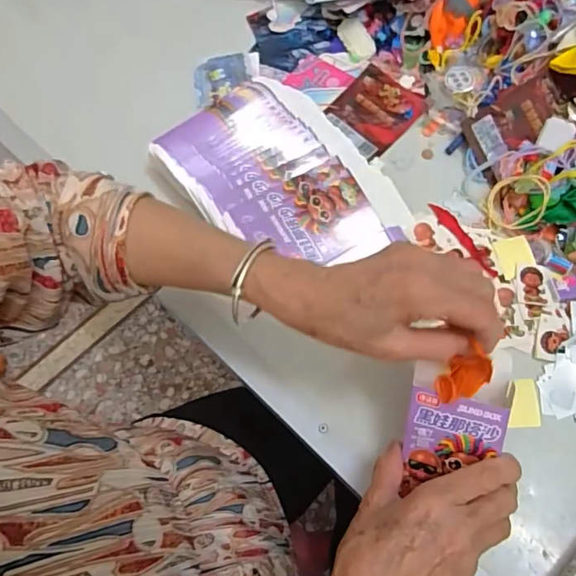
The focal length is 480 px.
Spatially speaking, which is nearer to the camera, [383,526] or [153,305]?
[383,526]

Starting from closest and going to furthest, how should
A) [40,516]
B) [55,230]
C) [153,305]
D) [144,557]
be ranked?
[40,516]
[144,557]
[55,230]
[153,305]

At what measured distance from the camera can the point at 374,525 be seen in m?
0.264

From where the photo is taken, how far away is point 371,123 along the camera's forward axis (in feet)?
1.691

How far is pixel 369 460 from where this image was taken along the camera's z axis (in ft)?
1.164

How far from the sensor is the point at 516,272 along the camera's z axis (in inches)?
16.06

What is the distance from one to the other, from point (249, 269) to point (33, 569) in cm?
18.6

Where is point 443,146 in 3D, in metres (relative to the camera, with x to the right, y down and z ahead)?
(0.160, -0.139, 0.492)

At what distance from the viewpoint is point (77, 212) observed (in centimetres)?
33.5

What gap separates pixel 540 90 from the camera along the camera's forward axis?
0.442m

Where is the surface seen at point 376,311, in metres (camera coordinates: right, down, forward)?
(0.051, 0.014, 0.264)

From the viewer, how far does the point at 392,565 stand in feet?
0.803

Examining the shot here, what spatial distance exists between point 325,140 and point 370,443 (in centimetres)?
27.8

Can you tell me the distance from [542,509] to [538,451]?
4.4 cm

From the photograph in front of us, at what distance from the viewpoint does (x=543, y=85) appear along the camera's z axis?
0.439 m

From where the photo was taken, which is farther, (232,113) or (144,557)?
(232,113)

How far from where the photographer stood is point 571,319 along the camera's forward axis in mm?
380

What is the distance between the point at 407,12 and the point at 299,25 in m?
0.124

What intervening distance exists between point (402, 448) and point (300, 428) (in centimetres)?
9.3

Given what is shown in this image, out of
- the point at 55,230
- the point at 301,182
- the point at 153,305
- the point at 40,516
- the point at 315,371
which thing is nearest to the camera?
the point at 40,516

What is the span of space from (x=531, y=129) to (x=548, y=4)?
0.416 feet

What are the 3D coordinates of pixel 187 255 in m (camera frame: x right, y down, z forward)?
(-0.060, -0.017, 0.320)

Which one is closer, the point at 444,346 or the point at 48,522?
the point at 48,522
